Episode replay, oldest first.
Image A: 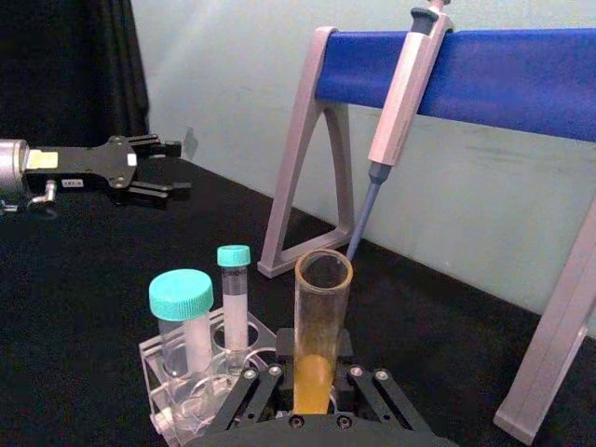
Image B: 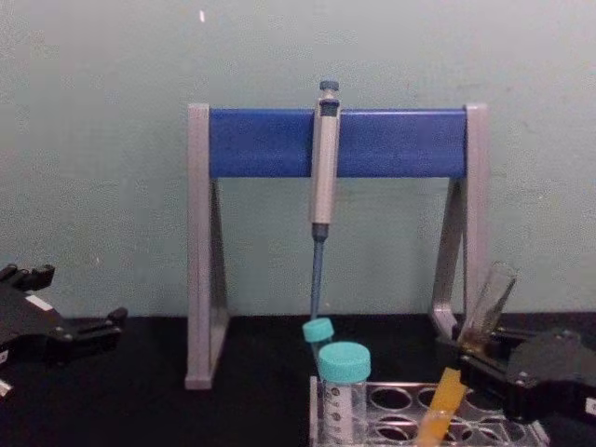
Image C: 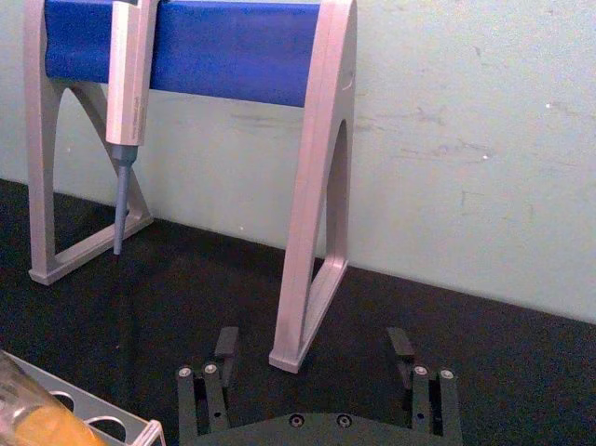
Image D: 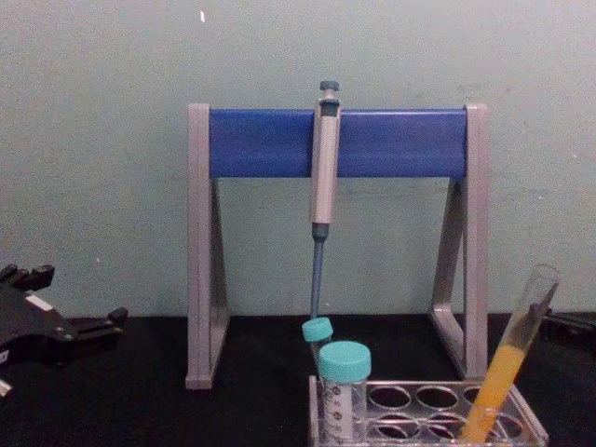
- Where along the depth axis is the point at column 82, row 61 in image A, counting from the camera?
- 852 mm
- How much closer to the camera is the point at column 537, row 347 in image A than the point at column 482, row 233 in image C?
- 129 mm
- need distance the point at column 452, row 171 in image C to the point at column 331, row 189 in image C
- 123 mm
